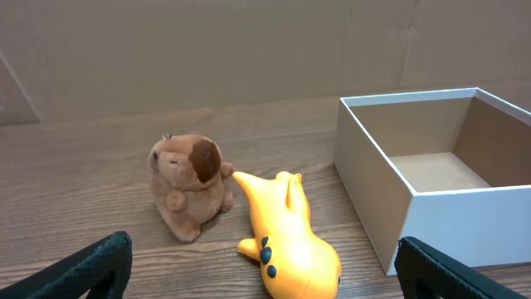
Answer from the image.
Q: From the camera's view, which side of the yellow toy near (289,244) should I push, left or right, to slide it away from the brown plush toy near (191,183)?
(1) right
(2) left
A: 2
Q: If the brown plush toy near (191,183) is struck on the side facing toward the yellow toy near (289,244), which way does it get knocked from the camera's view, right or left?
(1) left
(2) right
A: 1
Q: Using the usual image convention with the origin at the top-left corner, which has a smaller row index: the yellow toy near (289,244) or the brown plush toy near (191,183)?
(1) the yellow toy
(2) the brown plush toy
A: 2
